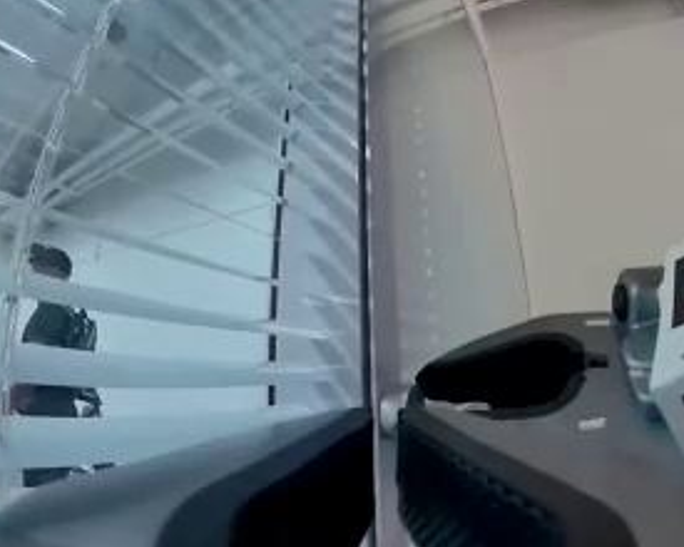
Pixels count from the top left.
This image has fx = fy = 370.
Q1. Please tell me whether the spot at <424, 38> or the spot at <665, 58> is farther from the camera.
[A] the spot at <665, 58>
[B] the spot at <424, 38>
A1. A

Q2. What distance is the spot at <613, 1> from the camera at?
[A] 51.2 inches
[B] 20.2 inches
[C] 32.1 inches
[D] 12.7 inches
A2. A

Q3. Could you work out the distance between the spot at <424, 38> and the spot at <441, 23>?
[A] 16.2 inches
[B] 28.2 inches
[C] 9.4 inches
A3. C

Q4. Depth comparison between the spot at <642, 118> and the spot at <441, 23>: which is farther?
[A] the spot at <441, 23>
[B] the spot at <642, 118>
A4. B

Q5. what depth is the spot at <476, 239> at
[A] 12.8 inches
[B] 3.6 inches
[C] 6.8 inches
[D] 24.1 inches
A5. D

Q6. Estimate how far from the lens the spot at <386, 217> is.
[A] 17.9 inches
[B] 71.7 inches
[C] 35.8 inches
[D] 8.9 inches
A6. D

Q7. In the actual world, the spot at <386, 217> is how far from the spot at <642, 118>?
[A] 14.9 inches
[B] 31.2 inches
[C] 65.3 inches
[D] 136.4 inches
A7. C

